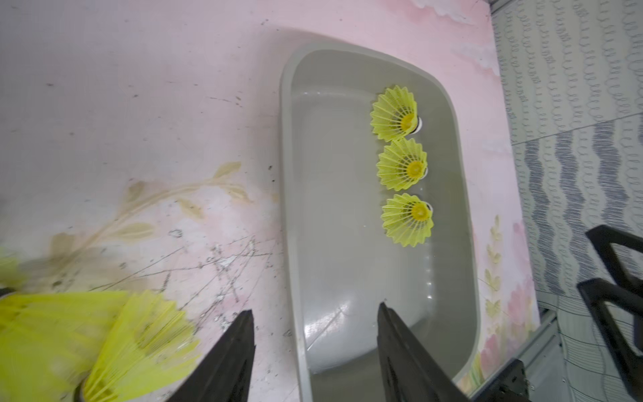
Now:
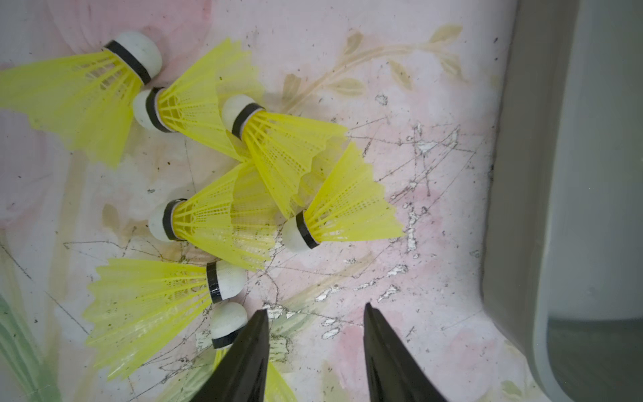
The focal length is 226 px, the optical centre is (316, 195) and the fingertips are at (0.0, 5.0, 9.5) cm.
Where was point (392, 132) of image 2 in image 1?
[191, 258]
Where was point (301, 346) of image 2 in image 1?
out of view
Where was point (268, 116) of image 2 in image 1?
[17, 300]
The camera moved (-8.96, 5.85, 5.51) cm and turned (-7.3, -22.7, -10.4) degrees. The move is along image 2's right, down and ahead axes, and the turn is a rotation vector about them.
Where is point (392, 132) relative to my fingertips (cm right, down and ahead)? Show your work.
Match in image 1: (191, 258)
Lens distortion: small
With the camera's turn undone = (191, 258) rotated by (7.3, 22.7, 10.4) degrees = (287, 209)
Disparity in x = 287 - 392 = -105 px
Pixels from centre = 287 - 316 = -29 px
Depth = (focal length * move right - pixels from centre * move ahead) / disparity = (226 * (-8.96) - (-29) * 5.51) / (-105) = (-2024.96 - (-159.79)) / (-105) = -1865.17 / (-105) = 17.8 cm
Right of the camera ~ 6.0 cm
Down from the camera ~ -4.7 cm
From the fingertips = (right, down, depth) - fingertips = (6.0, -4.7, 17.8) - (0.0, 5.0, 9.5) = (6.0, -9.7, 8.3) cm
Between the fingers? no
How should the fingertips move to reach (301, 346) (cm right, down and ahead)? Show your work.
Match in image 1: out of view, so can't triangulate
Depth by eye ~ 18.4 cm
Right of the camera ~ -1.2 cm
Down from the camera ~ 11.6 cm
From the fingertips = (right, down, depth) - fingertips = (-1.2, 11.6, 18.4) - (0.0, 5.0, 9.5) = (-1.2, 6.6, 8.9) cm
Between the fingers? no
